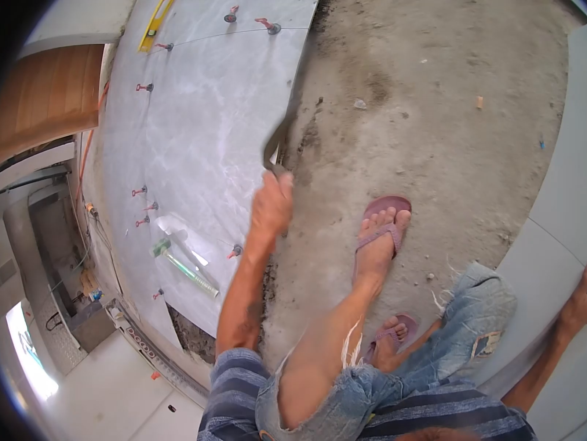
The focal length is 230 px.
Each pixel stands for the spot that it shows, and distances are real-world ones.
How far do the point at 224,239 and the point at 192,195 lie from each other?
17.7 centimetres

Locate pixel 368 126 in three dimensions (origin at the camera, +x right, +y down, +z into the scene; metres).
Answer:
(0.151, -0.197, 0.422)

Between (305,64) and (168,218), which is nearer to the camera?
(305,64)

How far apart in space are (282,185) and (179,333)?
4.458ft

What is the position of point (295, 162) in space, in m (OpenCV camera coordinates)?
(0.002, -0.135, 0.521)

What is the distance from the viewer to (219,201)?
623 millimetres

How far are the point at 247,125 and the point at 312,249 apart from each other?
0.350 metres

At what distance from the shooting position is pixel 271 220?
0.373m

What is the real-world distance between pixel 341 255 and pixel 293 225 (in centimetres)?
14.7

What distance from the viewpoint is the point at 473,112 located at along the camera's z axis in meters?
0.316

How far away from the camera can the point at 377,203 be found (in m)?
0.454

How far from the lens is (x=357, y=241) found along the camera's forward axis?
504 millimetres

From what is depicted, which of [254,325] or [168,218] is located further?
[168,218]

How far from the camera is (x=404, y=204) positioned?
431 mm

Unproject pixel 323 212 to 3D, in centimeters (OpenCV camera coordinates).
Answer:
(7.2, -1.8, 53.5)

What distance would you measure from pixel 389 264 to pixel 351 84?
40.3 centimetres

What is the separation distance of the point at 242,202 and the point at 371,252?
0.341 metres

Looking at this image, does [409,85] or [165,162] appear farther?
[165,162]

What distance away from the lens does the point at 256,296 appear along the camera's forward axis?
352 millimetres

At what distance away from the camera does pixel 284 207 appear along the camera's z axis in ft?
1.259

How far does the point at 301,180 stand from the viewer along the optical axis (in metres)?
0.530
